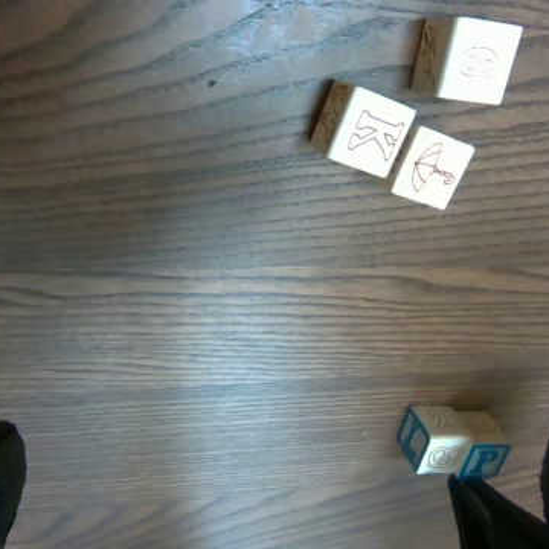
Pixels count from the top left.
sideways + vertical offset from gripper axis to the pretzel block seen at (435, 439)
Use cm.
It's 9.4 centimeters to the right and 14.3 centimeters down.
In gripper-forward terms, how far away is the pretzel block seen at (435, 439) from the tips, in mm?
Roughly 148 millimeters ahead of the tips.
